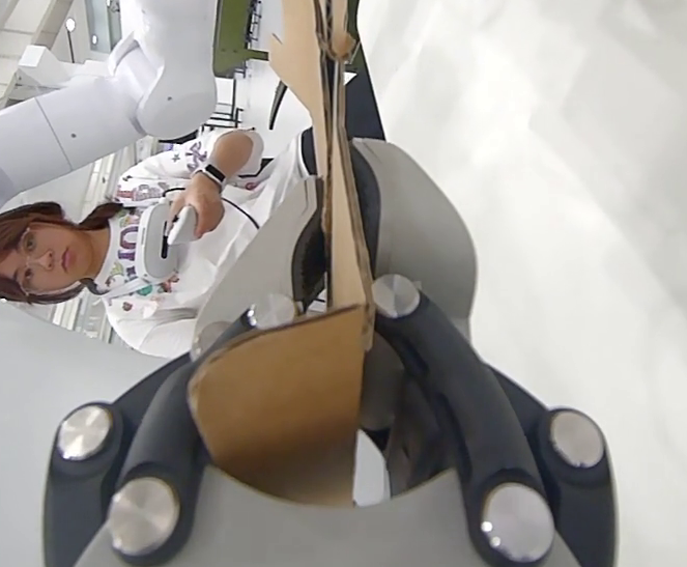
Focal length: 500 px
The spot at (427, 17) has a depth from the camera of 40.8 centimeters.
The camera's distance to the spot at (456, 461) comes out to 7.3 centimeters.
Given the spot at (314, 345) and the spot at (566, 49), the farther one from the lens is the spot at (566, 49).
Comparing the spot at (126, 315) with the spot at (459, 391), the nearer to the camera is the spot at (459, 391).
